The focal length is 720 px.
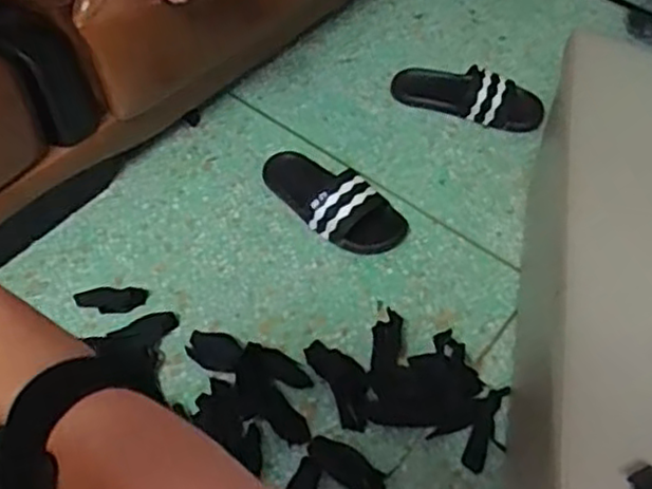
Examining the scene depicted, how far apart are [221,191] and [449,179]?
36.5cm

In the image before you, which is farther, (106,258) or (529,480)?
(106,258)

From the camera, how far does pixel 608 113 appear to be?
2.441ft

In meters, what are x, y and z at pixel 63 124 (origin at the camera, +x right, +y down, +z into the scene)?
(-0.402, -0.185, 1.109)

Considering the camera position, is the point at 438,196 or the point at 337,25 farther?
the point at 337,25

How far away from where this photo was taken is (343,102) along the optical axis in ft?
4.093

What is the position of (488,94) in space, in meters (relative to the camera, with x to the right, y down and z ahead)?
(0.273, -0.251, 1.198)

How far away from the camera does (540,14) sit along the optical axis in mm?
1406

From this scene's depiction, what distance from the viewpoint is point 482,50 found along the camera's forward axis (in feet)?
4.396

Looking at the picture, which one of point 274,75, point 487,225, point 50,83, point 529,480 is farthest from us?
point 274,75

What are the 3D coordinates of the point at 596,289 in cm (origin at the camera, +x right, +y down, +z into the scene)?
(23.8, 4.0, 63.7)

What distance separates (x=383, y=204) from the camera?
3.567 feet

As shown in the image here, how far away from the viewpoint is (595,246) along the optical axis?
65.8 centimetres

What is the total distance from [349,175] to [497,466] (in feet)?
1.469

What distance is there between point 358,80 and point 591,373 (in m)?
0.789

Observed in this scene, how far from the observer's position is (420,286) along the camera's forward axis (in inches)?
41.19

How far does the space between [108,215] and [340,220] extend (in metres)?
0.361

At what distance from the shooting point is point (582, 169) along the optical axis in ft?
2.363

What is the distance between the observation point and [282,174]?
1.138 metres

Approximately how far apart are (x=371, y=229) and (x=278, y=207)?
0.151m

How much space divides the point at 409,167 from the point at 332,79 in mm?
235

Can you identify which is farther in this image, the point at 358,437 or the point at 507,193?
the point at 507,193

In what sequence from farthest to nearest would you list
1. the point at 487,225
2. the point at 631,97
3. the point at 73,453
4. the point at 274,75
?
the point at 274,75 > the point at 487,225 > the point at 631,97 > the point at 73,453
